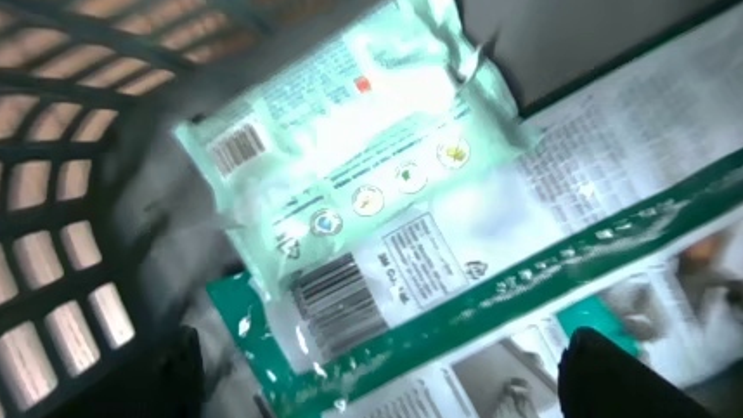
- the pale green packet at (381, 122) forward offset from the gripper tips along the gripper's axis: 13 cm
